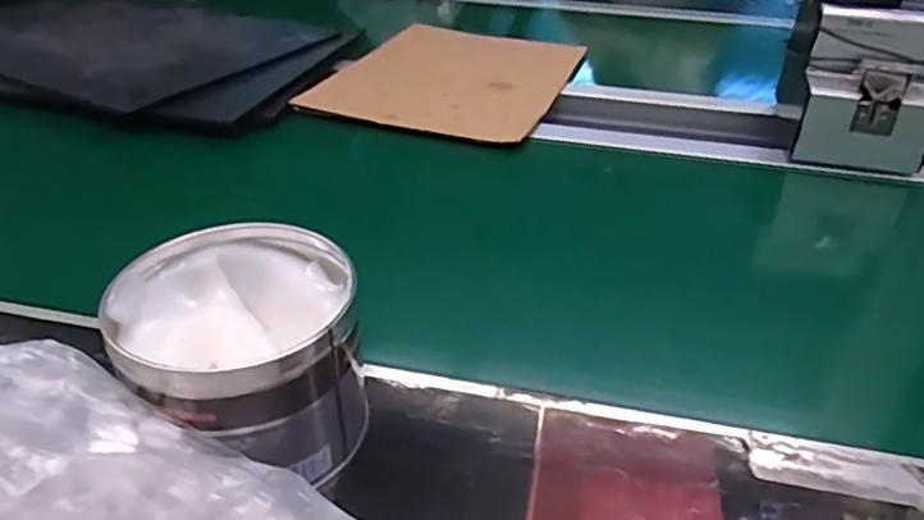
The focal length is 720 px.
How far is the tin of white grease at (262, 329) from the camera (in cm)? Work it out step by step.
Opposite edges: (103, 347), (359, 347)
Physical span: about 14.3 cm
Span in the image = 359 - 103 = 256 px
Distance = focal length * physical span / span in the image = 720 * 14.3 / 256 = 40.2 cm
